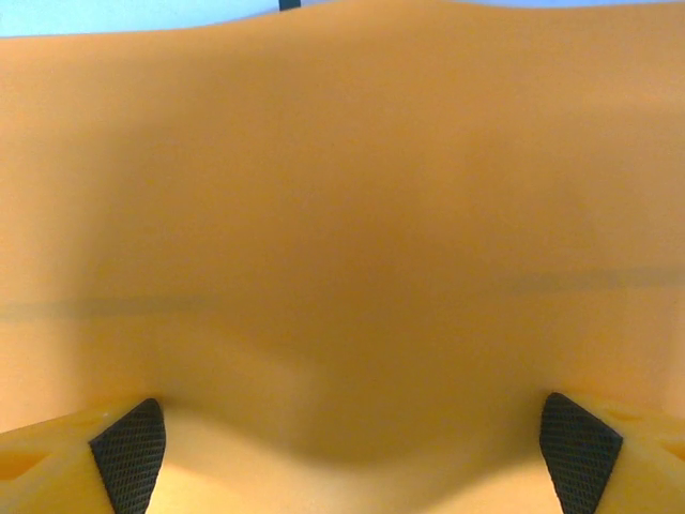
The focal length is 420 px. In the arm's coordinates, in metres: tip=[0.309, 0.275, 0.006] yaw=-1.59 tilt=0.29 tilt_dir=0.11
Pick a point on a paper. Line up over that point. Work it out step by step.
Paper: at (343, 215)
Going straight down, the gripper lands at: (351, 417)
Offset right in the picture ~ -0.001 m
Offset up in the picture ~ 0.044 m
Picture right, in the arm's axes = (cos(yaw), sin(yaw)) = (cos(-1.59), sin(-1.59)) = (-0.019, -1.000)
Picture up, in the arm's axes = (-sin(yaw), cos(yaw)) = (1.000, -0.019)
Move = offset right * picture right + offset up * picture up = -0.001 * (-0.019, -1.000) + 0.044 * (1.000, -0.019) = (0.044, 0.000) m
Target = tip + move = (0.309, 0.275) + (0.044, 0.000) = (0.353, 0.275) m
Distance to move = sqrt(0.044**2 + 0.000**2) = 0.044 m
Lined up before the move (within 0.02 m)? 0.044 >= 0.02, so no
